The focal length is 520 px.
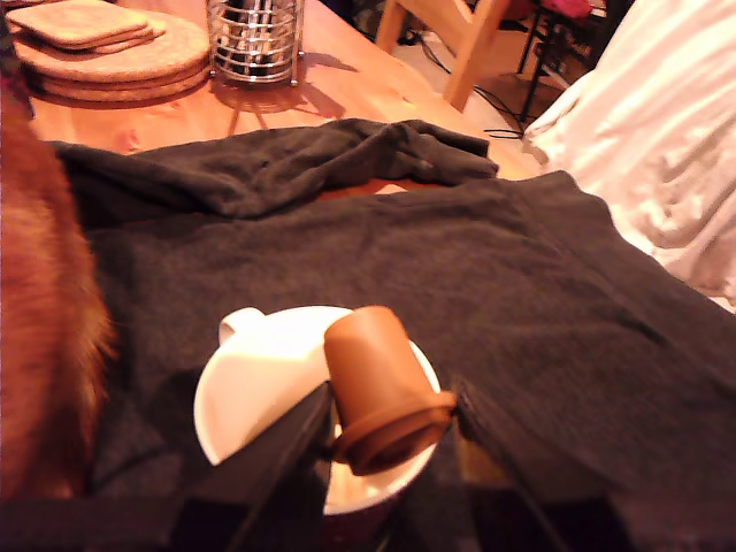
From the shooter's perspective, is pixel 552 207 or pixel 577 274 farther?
pixel 552 207

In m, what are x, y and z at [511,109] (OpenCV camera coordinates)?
(0.620, -0.758, 2.314)

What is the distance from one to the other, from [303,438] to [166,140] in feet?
1.330

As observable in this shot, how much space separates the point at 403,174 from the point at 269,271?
0.156 m

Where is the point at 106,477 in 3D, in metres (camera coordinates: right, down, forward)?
(-0.112, 0.084, 0.221)

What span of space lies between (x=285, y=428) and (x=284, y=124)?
1.397 feet

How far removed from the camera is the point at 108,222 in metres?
0.339

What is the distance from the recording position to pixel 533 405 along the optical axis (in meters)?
0.271

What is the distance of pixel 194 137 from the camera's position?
0.447 meters

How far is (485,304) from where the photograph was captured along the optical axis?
0.324 metres

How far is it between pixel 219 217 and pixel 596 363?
0.254m

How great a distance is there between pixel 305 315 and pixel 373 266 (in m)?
0.146

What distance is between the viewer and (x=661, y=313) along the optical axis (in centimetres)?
32.9

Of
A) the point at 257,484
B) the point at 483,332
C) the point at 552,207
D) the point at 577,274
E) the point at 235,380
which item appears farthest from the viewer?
the point at 552,207

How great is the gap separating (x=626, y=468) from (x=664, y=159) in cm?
39.0

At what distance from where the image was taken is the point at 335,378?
127 mm

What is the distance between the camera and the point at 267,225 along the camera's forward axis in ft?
1.158

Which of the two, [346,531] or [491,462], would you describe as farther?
[346,531]

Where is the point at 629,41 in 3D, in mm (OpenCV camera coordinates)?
(269, -248, 543)

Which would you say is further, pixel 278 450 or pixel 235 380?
pixel 235 380

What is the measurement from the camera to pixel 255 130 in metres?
0.451

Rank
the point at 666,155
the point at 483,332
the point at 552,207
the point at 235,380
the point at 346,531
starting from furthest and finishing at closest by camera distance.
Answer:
1. the point at 666,155
2. the point at 552,207
3. the point at 483,332
4. the point at 235,380
5. the point at 346,531

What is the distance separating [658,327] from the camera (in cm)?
31.9
